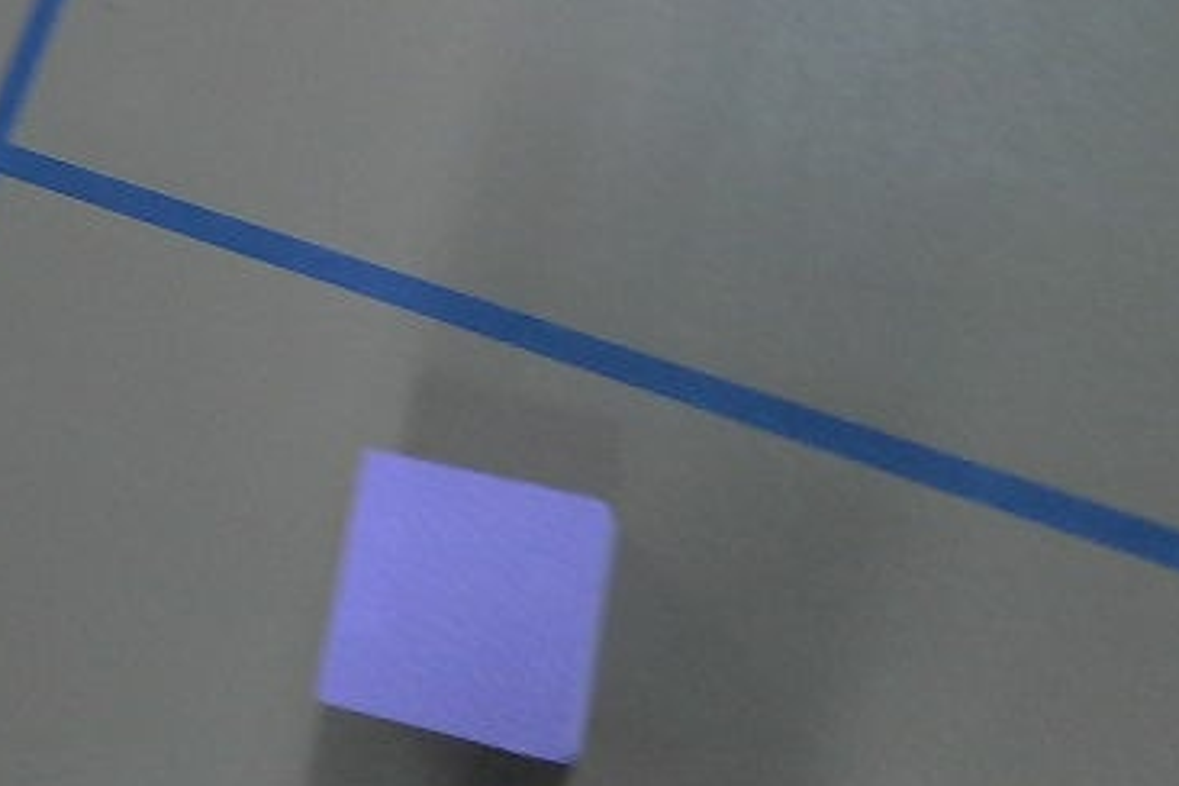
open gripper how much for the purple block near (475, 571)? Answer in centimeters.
6.2 centimeters

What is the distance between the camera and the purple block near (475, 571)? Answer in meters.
0.350 meters

